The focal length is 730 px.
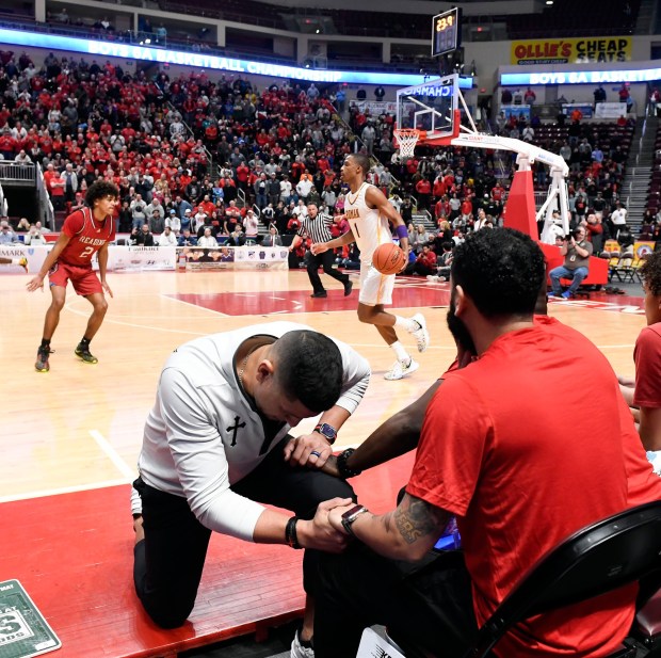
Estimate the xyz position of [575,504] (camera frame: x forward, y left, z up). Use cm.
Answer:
(158, -53, -38)

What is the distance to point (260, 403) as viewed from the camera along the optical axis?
2174mm

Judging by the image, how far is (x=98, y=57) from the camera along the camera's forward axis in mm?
30219

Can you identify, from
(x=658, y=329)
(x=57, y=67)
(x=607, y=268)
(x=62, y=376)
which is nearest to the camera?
(x=658, y=329)

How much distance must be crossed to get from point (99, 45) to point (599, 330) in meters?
26.0

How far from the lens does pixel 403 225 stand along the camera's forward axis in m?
6.85

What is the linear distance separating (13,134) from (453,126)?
13505 mm

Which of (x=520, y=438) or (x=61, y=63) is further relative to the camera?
(x=61, y=63)

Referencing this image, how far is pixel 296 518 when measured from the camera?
82.1 inches

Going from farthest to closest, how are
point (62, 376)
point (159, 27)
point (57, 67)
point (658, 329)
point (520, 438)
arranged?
point (159, 27) → point (57, 67) → point (62, 376) → point (658, 329) → point (520, 438)

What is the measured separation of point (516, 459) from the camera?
5.08 ft

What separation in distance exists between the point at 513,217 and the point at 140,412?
9.38 meters

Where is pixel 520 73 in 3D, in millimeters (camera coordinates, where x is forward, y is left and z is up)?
(34781, -9047, 12164)

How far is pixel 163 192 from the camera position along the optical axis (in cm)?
2055

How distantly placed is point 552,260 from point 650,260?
10946 mm

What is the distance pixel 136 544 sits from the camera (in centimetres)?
279

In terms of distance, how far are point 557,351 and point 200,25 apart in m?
36.4

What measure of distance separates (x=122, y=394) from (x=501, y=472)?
4.70 m

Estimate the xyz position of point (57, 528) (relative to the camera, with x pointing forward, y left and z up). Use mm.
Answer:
(3244, 1213, -884)

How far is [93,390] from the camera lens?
591cm

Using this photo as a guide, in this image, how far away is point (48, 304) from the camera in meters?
10.8

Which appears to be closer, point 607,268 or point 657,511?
point 657,511

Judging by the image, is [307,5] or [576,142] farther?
[307,5]
